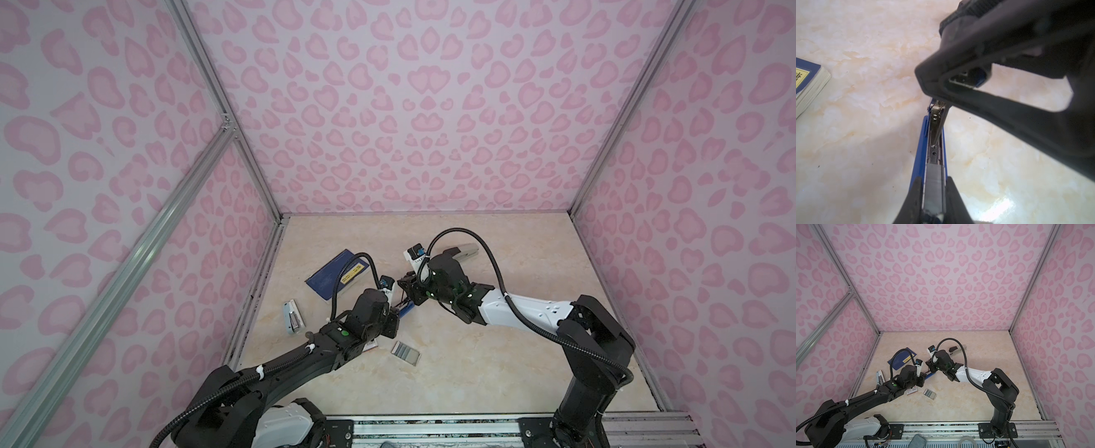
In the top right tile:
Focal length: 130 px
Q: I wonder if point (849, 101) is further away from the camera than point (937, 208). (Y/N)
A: Y
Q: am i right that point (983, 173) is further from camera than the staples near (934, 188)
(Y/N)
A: Y
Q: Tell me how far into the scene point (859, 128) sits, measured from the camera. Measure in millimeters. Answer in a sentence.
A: The image puts point (859, 128) at a depth of 178 millimetres.
